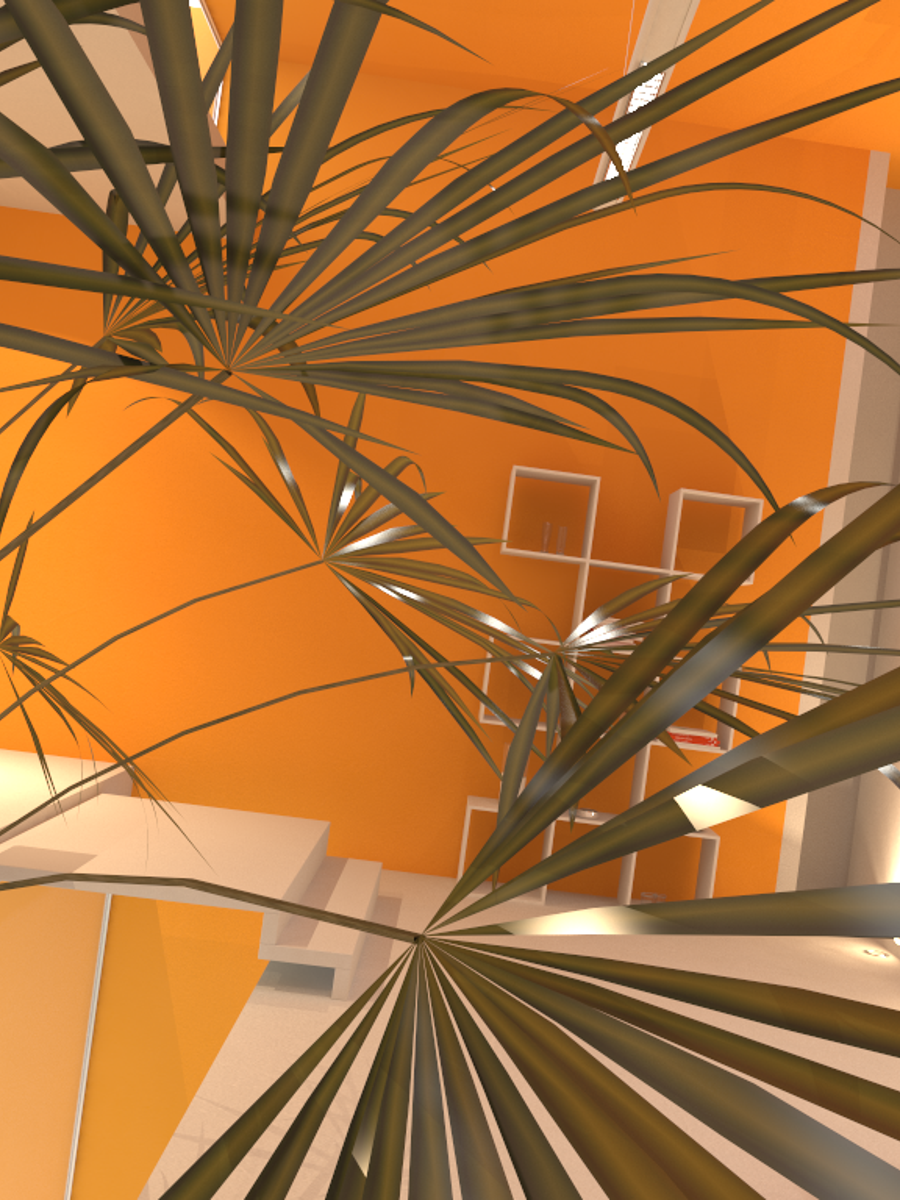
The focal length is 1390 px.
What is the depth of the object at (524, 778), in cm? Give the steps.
Edge pixels: (504, 743), (527, 782)
True size ~ 21.6 cm
Apparent size = sqrt((527 - 504)**2 + (782 - 743)**2) = 45 px
Distance = focal length * true size / apparent size = 1390 * 21.6 / 45 = 667.2 cm
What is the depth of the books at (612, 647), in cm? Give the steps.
Edge pixels: (591, 648), (630, 652)
True size ~ 18.5 cm
Apparent size = sqrt((630 - 591)**2 + (652 - 648)**2) = 39 px
Distance = focal length * true size / apparent size = 1390 * 18.5 / 39 = 659.4 cm
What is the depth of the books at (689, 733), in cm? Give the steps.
Edge pixels: (667, 731), (717, 737)
True size ~ 23.6 cm
Apparent size = sqrt((717 - 667)**2 + (737 - 731)**2) = 50 px
Distance = focal length * true size / apparent size = 1390 * 23.6 / 50 = 656.1 cm
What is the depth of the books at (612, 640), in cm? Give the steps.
Edge pixels: (591, 642), (639, 640)
True size ~ 23.2 cm
Apparent size = sqrt((639 - 591)**2 + (642 - 640)**2) = 48 px
Distance = focal length * true size / apparent size = 1390 * 23.2 / 48 = 671.8 cm
